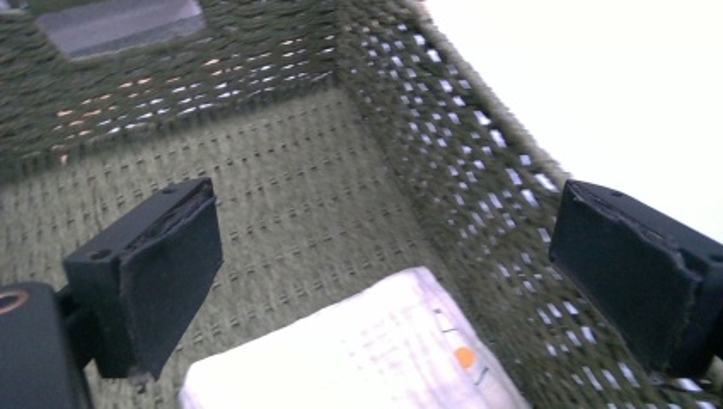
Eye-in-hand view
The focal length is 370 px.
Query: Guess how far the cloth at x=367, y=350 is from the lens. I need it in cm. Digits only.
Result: 18.3
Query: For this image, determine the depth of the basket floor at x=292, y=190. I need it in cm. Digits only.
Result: 25.2
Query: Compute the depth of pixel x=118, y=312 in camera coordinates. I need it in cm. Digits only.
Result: 6.3
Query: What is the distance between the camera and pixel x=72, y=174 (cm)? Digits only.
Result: 25.2
